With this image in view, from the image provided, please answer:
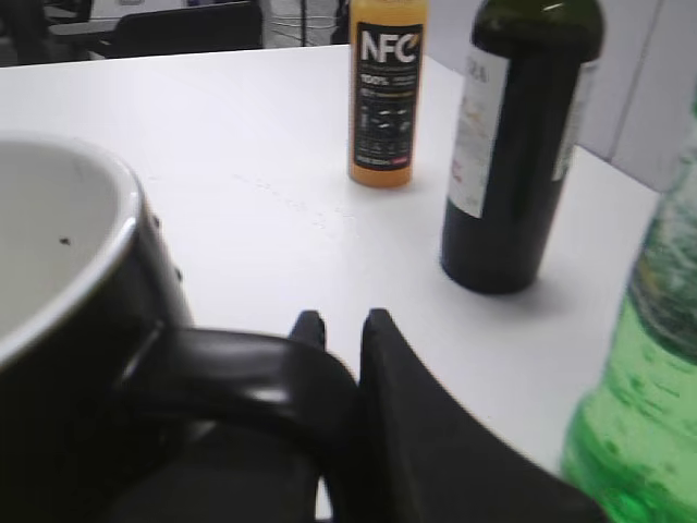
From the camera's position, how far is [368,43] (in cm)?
37.0

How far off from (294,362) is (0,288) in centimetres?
8.4

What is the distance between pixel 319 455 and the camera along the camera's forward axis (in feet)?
0.238

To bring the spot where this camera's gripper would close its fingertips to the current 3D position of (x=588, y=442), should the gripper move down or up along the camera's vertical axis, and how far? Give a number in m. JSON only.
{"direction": "down", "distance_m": 0.040}

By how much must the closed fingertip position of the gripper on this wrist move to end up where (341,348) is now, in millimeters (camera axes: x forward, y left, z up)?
(154, 4, -29)

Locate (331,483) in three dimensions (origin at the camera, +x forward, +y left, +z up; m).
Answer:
(0.076, 0.003, -0.034)

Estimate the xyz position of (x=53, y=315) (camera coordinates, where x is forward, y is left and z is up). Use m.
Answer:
(0.063, 0.034, -0.009)

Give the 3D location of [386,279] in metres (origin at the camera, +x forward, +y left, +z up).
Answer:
(0.324, -0.021, -0.023)

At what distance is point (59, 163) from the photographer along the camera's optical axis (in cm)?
10.2

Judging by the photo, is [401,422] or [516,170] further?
[516,170]

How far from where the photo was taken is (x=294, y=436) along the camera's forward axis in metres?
0.073

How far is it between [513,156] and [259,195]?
20.8 cm

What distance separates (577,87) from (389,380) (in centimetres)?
20.7

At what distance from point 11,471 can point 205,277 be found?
27.0cm

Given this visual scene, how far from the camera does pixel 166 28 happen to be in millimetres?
971

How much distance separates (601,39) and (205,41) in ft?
2.999

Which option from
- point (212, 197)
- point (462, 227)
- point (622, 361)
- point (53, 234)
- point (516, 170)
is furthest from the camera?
point (212, 197)

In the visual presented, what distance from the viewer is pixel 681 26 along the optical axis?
1.255 ft

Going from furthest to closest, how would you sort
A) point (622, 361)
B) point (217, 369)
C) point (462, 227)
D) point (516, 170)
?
point (462, 227)
point (516, 170)
point (622, 361)
point (217, 369)

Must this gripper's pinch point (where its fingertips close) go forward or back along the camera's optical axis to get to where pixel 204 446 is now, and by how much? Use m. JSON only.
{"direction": "back", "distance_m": 0.049}

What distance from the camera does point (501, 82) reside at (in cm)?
25.4

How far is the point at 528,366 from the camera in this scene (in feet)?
0.865

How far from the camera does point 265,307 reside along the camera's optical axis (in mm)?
302

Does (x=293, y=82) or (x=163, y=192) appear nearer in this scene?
(x=163, y=192)

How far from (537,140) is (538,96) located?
2.2cm

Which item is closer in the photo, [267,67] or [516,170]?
[516,170]

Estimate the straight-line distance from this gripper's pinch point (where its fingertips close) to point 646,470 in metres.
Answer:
0.108
